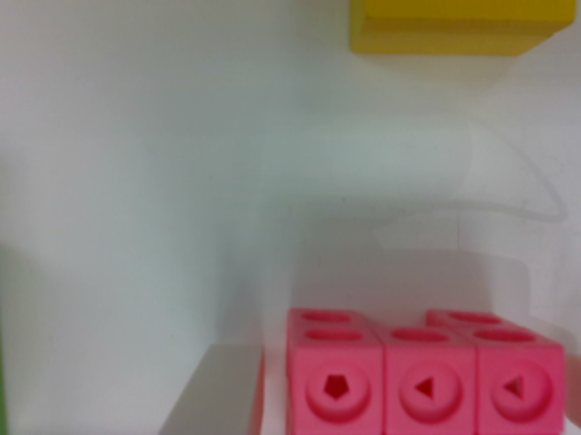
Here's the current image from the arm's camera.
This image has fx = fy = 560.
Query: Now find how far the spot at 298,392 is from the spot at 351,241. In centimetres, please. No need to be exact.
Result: Approximately 5 centimetres.
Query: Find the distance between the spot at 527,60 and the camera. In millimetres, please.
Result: Approximately 157 millimetres.
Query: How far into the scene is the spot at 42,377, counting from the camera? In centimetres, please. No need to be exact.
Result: Approximately 15 centimetres.
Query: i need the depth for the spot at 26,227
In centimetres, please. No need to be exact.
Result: Approximately 15 centimetres.
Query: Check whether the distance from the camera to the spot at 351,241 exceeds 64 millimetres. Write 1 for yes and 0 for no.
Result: 1
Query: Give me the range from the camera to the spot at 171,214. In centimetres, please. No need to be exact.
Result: Approximately 15 centimetres.
